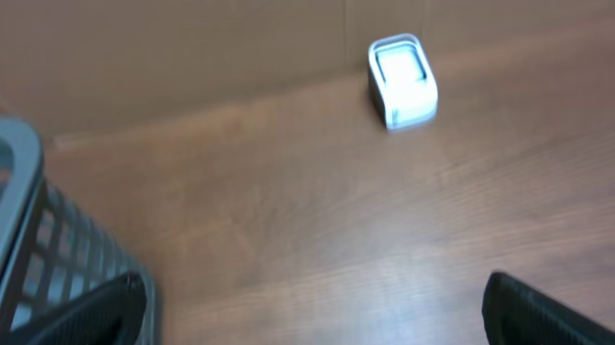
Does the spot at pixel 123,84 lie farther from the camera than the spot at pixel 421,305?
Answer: Yep.
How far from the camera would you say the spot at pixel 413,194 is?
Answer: About 48.5 centimetres.
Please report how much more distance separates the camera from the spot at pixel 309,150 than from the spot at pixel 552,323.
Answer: About 49.2 centimetres.
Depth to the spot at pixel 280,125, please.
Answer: About 60.0 centimetres.
